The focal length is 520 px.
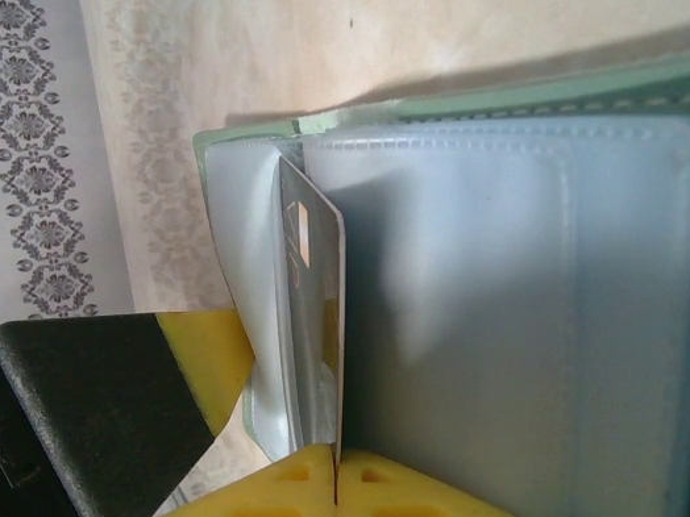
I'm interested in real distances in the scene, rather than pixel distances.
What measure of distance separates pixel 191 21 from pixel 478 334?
16.2 centimetres

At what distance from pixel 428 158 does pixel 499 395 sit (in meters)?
0.032

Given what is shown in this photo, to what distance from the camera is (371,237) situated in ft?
0.277

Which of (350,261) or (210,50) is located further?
(210,50)

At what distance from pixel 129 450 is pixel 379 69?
3.99 inches

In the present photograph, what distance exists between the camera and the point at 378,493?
72mm

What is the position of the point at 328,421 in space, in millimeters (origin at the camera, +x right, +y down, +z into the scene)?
(-3, 32, 101)

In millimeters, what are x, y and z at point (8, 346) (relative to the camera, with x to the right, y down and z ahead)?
(-74, 19, 111)

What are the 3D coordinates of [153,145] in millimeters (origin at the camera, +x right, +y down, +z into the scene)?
(-106, -62, 285)

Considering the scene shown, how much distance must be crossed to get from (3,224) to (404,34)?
0.586 m

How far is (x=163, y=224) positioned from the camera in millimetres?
296

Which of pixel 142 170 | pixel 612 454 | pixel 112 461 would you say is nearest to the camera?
pixel 612 454

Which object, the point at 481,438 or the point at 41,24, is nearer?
the point at 481,438

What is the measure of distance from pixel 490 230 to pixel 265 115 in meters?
0.088

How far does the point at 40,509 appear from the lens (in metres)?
0.117

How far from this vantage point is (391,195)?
0.078 metres

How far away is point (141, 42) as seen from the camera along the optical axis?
0.268m

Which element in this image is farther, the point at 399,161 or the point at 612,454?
the point at 399,161

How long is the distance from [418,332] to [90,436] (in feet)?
0.276

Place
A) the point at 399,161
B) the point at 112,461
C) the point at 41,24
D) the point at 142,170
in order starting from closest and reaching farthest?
1. the point at 399,161
2. the point at 112,461
3. the point at 142,170
4. the point at 41,24

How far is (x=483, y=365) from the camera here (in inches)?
2.69

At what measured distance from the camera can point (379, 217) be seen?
0.082 m

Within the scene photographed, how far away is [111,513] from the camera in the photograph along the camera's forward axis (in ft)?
0.375
